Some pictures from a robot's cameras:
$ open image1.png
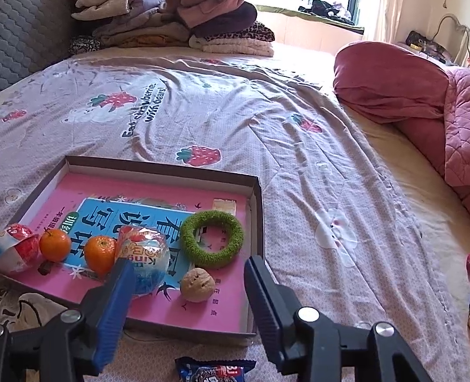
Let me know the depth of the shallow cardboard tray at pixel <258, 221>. 32.3 cm or so.
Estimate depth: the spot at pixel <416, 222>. Close to 39.2 cm.
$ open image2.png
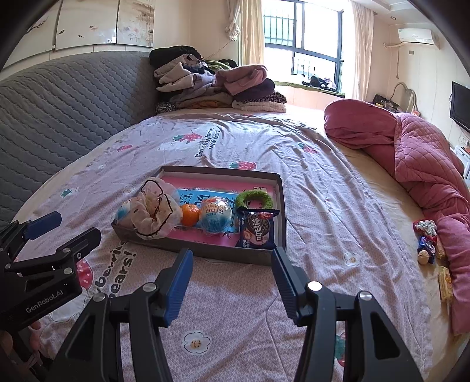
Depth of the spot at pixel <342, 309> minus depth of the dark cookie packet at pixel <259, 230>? -20.4 cm, approximately.
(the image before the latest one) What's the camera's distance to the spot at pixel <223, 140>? I'd estimate 48.9 cm.
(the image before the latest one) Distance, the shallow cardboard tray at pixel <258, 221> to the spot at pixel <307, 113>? The distance is about 40.4 cm.
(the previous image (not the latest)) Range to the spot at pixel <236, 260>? Maybe 29.3 cm.
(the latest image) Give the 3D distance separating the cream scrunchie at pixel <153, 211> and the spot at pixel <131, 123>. 101.3 cm
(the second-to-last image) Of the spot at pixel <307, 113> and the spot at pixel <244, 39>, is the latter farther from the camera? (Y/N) Y
